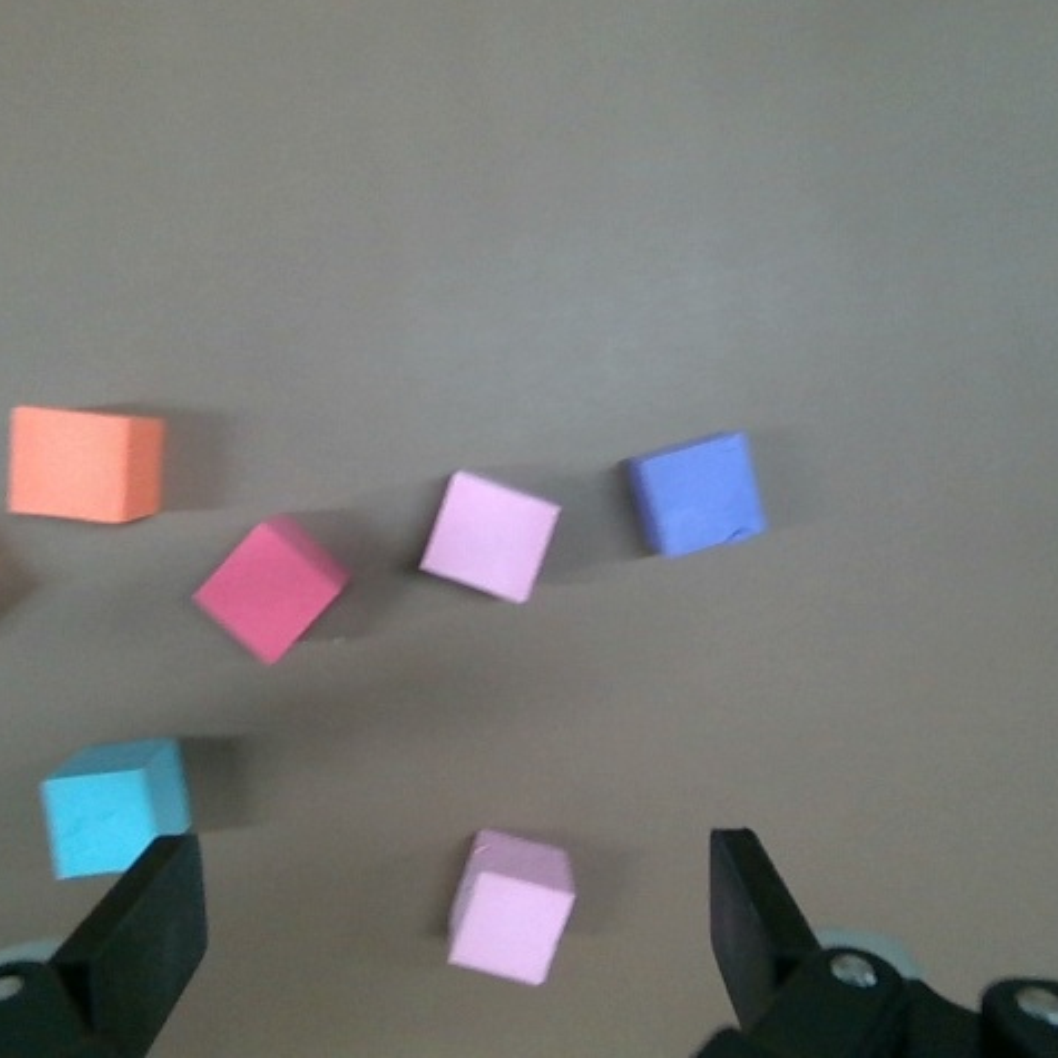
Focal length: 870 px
Which sideways nudge to the cube at column 116, row 796 is the risky one with the pink block at column 513, row 907 nearby, right or left from the camera's view? Return JSON. -> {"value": "right"}
Is it wrong to say the pink block at column 513, row 907 isn't to the left of the cube at column 116, row 796? Return JSON. -> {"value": "no"}
